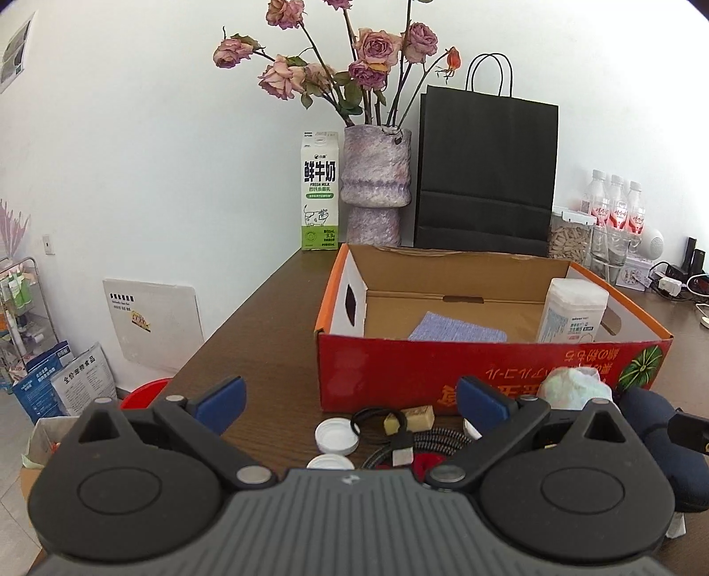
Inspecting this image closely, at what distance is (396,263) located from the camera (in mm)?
421

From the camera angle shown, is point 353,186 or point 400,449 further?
point 353,186

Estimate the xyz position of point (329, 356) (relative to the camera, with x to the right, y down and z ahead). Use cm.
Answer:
(-1.5, 4.0, 21.6)

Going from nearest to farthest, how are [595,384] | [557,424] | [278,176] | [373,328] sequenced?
[557,424] < [595,384] < [373,328] < [278,176]

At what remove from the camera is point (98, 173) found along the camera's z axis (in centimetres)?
75.4

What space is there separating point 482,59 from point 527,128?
0.169 metres

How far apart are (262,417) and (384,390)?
0.096 meters

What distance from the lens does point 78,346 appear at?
1085 mm

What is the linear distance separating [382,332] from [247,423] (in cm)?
17.6

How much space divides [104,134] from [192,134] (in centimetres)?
37.0

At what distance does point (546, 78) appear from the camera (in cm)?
50.3

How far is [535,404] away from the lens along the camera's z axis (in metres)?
0.086

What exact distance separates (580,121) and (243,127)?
76.3 cm

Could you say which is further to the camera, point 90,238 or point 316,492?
point 90,238

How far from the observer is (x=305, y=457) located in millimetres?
200

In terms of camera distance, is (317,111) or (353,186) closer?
(353,186)

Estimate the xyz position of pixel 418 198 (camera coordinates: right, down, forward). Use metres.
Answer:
(0.122, -0.178, 0.576)

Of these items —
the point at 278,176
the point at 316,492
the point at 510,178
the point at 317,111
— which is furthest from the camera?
the point at 278,176

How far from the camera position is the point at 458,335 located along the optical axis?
336 mm

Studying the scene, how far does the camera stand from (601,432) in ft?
0.235

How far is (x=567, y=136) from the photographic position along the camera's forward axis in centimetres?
54.6

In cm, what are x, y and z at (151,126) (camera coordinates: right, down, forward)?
(-53.4, -45.4, 68.0)

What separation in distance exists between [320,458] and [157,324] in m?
0.947
